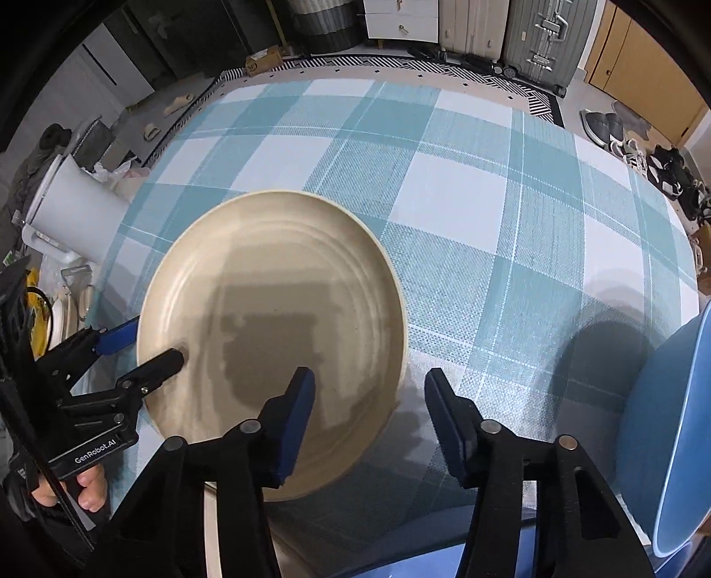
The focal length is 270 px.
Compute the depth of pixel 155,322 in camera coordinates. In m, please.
0.175 metres.
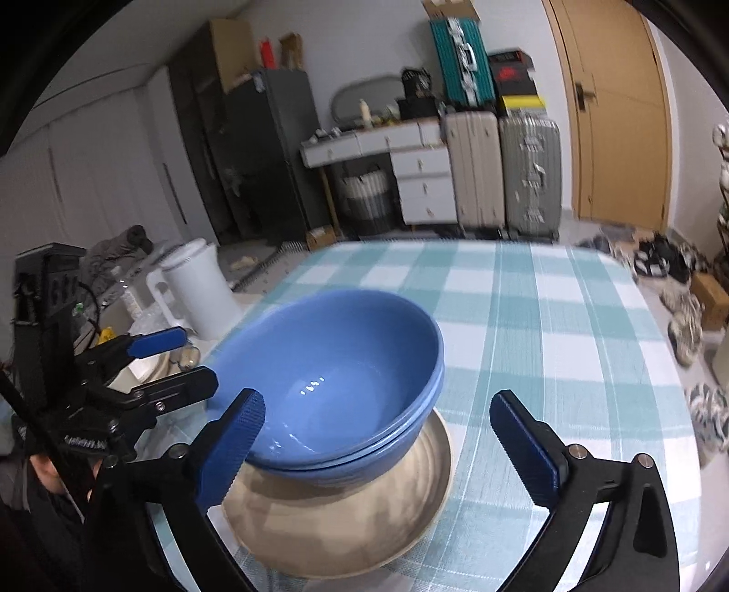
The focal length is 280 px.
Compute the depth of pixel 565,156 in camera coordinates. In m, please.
1.664 metres.
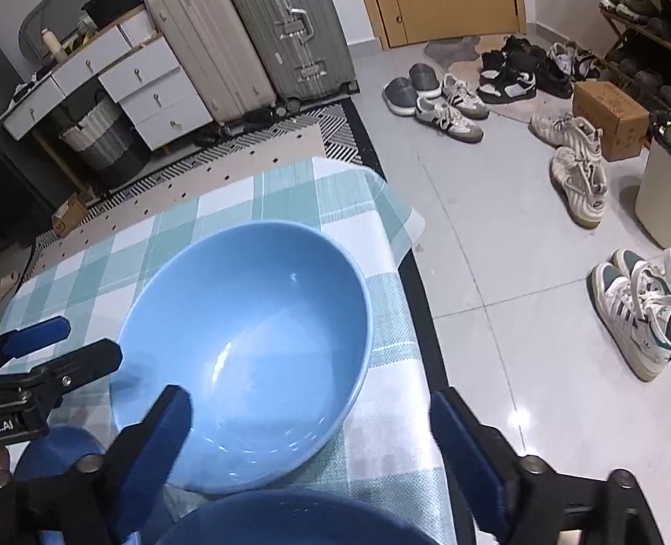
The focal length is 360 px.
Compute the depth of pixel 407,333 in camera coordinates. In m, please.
0.280 metres.
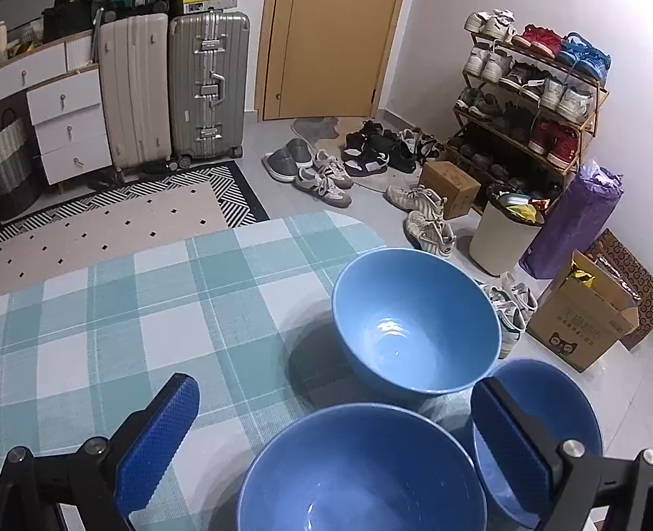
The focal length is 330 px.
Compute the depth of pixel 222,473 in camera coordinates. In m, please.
0.275 metres.
